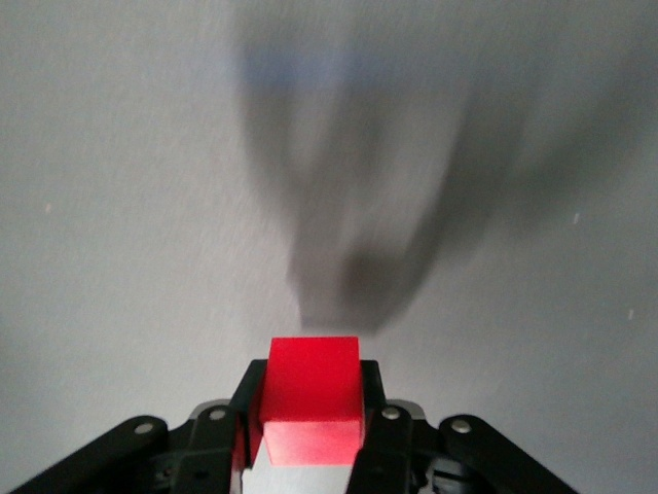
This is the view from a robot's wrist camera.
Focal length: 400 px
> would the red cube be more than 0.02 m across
Yep
